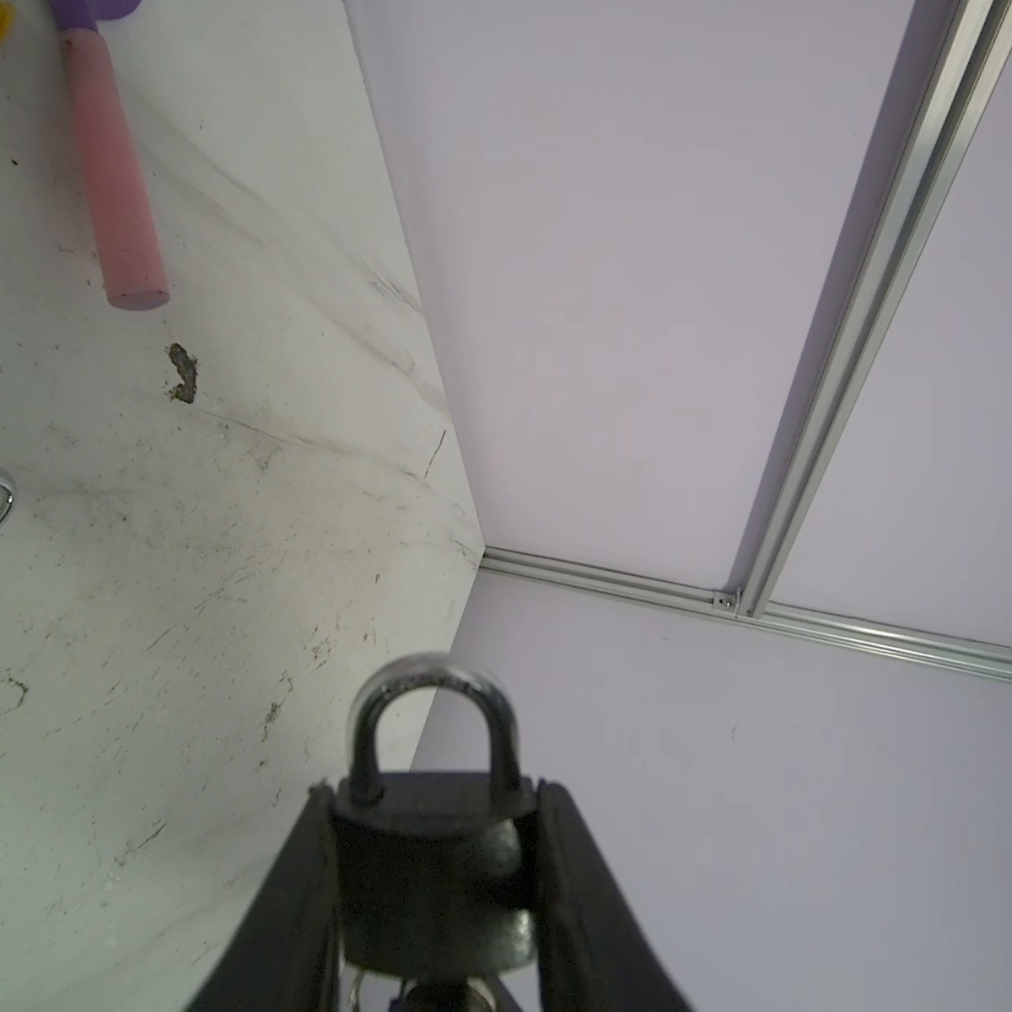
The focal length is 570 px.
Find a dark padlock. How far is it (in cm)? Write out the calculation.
Pixel: (435, 834)
Edges: (332, 817), (535, 818)
Size in pixels = √((535 − 332)² + (818 − 817)²) = 203 px
Real size ≈ 3.1 cm
Depth = focal length × real size / size in pixels = 570 × 3.1 / 203 = 8.7 cm
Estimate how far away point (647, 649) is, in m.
0.816
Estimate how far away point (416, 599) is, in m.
0.672
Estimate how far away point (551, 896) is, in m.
0.075
